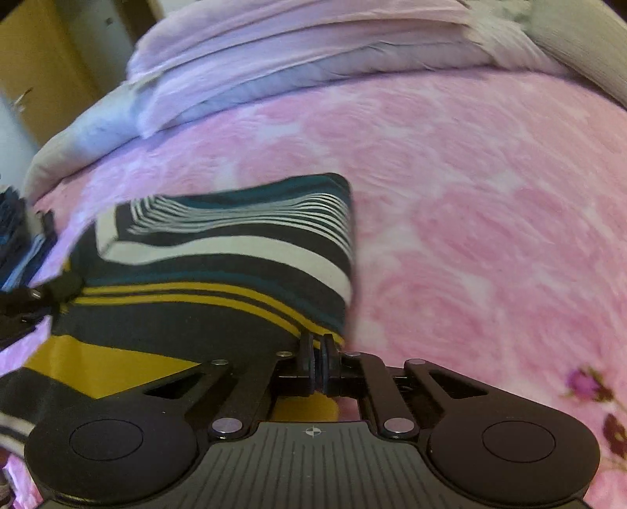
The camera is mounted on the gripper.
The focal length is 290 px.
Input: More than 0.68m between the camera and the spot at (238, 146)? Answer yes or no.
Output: no
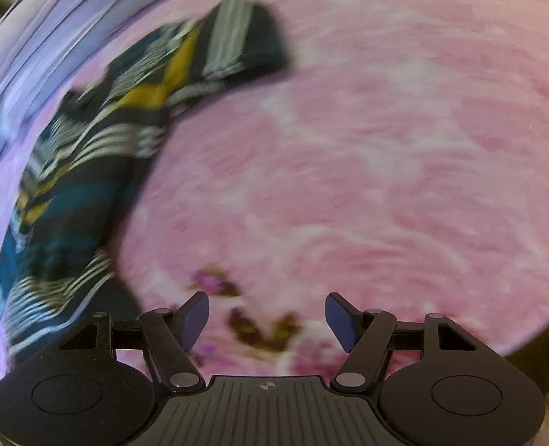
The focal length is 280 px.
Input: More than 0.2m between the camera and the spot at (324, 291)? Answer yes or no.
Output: yes
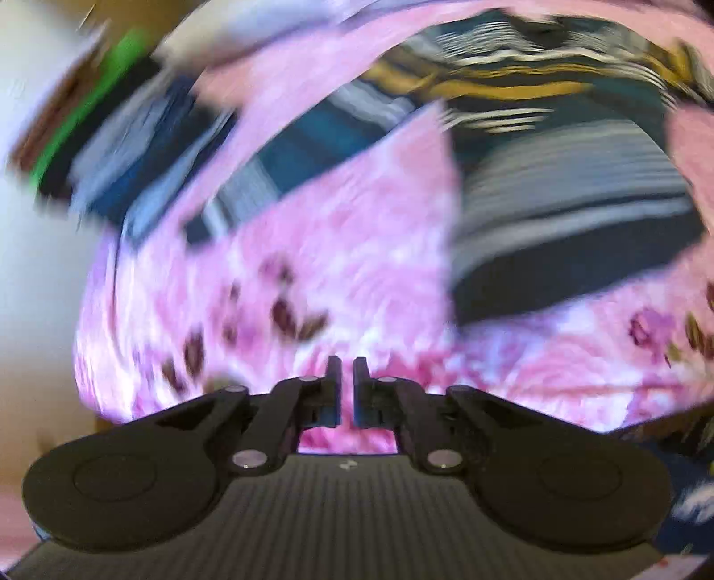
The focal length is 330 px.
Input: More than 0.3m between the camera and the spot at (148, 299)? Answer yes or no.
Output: yes
